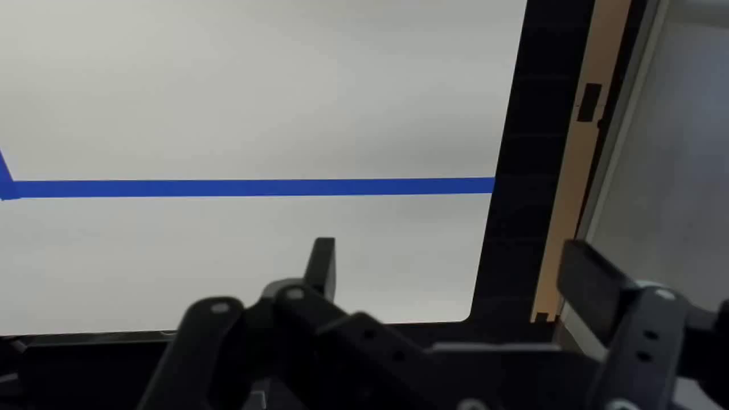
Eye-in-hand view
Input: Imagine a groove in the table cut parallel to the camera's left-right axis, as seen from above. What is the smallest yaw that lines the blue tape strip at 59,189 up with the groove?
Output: 1°
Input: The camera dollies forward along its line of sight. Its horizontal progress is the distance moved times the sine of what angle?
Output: 29°
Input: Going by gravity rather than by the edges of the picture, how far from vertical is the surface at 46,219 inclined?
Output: 90°
